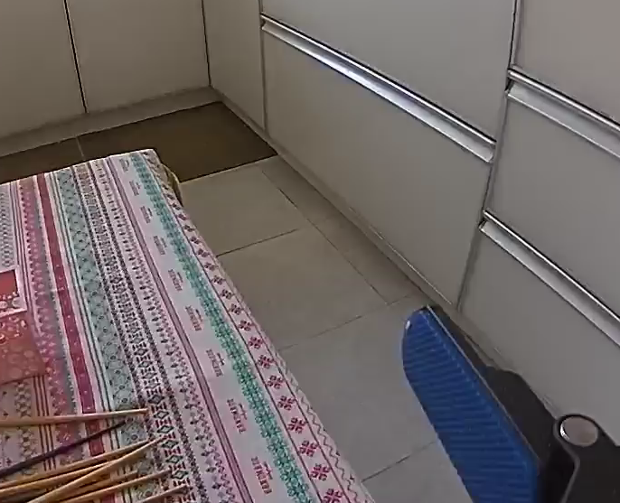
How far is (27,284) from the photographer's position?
644mm

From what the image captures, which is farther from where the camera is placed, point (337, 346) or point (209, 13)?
point (209, 13)

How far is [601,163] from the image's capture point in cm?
59.6

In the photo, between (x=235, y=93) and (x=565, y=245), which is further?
(x=235, y=93)

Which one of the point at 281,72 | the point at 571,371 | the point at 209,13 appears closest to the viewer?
the point at 571,371

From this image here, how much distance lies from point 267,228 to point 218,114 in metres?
0.595

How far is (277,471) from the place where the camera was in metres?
0.481

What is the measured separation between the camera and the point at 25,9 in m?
1.236

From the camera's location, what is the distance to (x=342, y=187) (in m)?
1.179

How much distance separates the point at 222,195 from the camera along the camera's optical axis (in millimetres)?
1359

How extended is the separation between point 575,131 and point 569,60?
8.5 centimetres

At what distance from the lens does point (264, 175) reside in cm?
143.7

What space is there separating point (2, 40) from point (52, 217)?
84.2 centimetres

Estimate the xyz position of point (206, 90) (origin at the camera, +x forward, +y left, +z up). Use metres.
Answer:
(1.686, 0.321, 0.507)

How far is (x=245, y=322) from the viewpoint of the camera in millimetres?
621

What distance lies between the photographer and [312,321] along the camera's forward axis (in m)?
1.054

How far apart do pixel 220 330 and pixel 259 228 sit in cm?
66.8

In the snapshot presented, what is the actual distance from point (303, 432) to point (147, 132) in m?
1.293

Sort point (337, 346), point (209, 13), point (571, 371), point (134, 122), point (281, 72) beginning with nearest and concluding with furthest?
point (571, 371) → point (337, 346) → point (281, 72) → point (209, 13) → point (134, 122)

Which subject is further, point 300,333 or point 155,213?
point 300,333

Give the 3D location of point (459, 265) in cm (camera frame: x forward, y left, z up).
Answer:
(91.0, -25.1, -2.8)

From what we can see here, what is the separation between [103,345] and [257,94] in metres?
0.977

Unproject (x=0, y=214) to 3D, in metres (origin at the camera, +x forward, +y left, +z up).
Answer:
(0.744, 0.462, 0.046)
